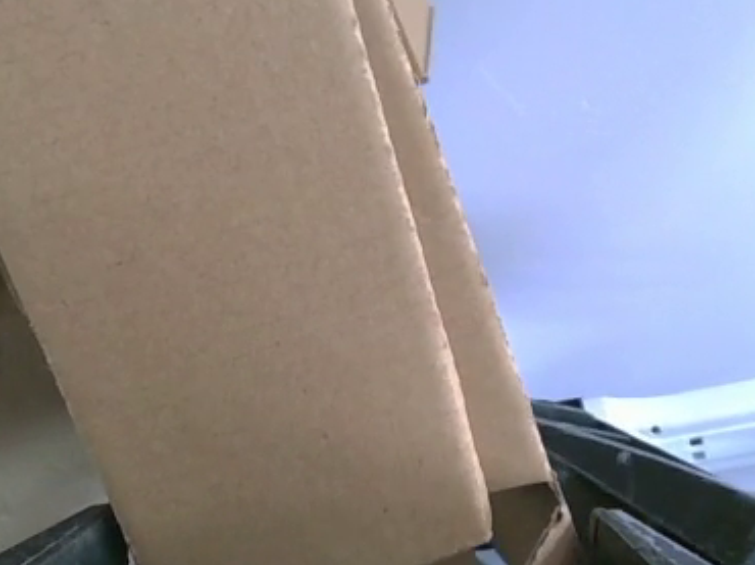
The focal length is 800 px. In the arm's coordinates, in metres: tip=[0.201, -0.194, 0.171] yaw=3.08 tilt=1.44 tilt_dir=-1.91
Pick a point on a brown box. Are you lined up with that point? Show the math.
Brown box: at (170, 90)
Where the gripper would land if lowered straight down: (354, 519)
Gap right in the picture ≈ -0.059 m
Gap up in the picture ≈ 0.053 m
Picture right, in the arm's axes = (cos(yaw), sin(yaw)) = (cos(3.08), sin(3.08)) = (-0.998, 0.062)
Picture up, in the arm's axes = (-sin(yaw), cos(yaw)) = (-0.062, -0.998)
Move = gap right × picture right + gap up × picture up = -0.059 × (-0.998, 0.062) + 0.053 × (-0.062, -0.998) = (0.056, -0.057) m
New position = tip + move = (0.201, -0.194) + (0.056, -0.057) = (0.257, -0.251) m
Length of the move = √(0.056² + (-0.057)²) = 0.080 m
Lined up (within 0.02 m)? 0.080 ≥ 0.02, so no
